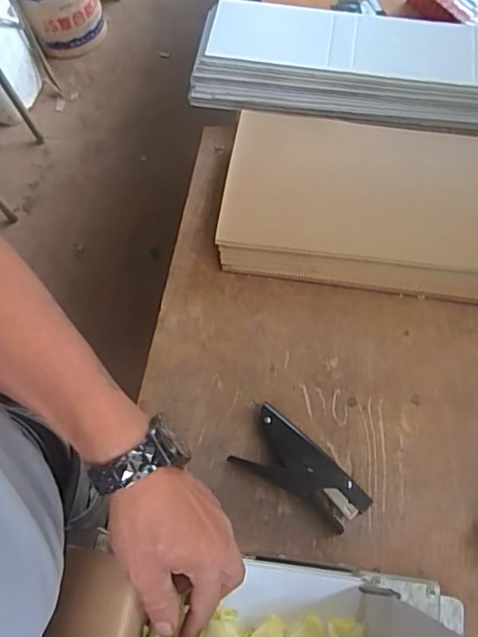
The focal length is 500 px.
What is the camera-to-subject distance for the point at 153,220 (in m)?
1.558

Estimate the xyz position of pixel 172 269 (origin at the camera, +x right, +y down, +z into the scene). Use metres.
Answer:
(-0.079, -0.059, 0.638)

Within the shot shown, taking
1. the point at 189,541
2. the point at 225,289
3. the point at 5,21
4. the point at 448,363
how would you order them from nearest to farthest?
the point at 189,541
the point at 448,363
the point at 225,289
the point at 5,21

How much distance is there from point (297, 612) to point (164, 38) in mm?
1851

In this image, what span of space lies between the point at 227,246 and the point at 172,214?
0.986 metres

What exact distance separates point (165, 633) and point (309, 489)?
20.5 cm

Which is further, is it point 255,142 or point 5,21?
point 5,21

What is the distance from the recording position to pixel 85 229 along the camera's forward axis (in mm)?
1548

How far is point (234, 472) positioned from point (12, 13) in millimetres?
1547

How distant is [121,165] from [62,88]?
1.105ft

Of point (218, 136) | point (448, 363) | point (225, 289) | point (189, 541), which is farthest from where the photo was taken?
point (218, 136)

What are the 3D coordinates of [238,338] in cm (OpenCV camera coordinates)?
(0.2, 2.4, 59.9)

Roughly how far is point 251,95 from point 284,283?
0.284 meters

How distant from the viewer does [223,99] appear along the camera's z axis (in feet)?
2.396

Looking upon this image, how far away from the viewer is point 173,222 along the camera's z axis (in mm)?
1561

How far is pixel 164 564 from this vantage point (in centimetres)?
32.9

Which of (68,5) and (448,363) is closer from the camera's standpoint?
(448,363)

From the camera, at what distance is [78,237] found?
1546 mm

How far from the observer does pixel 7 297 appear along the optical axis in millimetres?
339

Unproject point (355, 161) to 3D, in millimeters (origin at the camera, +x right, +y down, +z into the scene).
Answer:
(160, -212, 673)

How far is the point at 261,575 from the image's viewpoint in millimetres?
426

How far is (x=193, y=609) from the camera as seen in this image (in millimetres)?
350

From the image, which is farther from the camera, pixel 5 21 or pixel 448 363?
pixel 5 21
